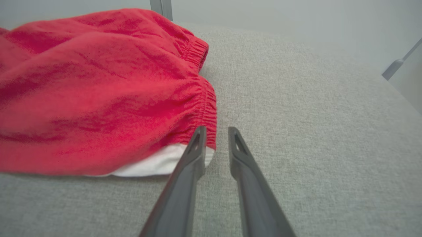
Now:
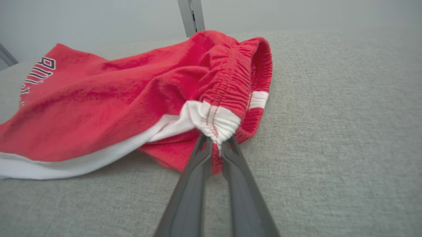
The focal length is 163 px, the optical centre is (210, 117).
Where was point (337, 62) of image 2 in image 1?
[262, 58]
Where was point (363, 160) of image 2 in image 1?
[253, 122]
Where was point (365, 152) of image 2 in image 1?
[255, 118]
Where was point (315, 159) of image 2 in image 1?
[220, 119]
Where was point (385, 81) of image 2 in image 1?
[290, 76]
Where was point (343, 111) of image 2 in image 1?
[251, 91]
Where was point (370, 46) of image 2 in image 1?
[292, 50]
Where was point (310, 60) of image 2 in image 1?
[243, 54]
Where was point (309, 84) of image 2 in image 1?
[235, 71]
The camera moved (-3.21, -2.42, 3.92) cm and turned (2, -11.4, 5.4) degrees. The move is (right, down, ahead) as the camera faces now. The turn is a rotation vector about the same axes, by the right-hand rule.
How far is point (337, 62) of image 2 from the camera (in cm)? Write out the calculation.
Match in image 1: (262, 58)
Lens distortion: small
Without the rotation = (262, 58) rotated by (-2, 11.4, -5.4) degrees = (293, 53)
Shift in x = 293 − 337 = -44 px
Pixels from centre = 293 − 210 = 83 px
Depth = (focal length × move right − pixels from centre × move ahead) / shift = (163 × (-3.21) − 83 × 3.92) / (-44) = (-523.23 − 325.36) / (-44) = -848.59 / (-44) = 19.3 cm
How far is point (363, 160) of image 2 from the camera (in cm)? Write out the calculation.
Match in image 1: (253, 122)
Lens distortion: too large to triangulate
Depth ≈ 10.7 cm
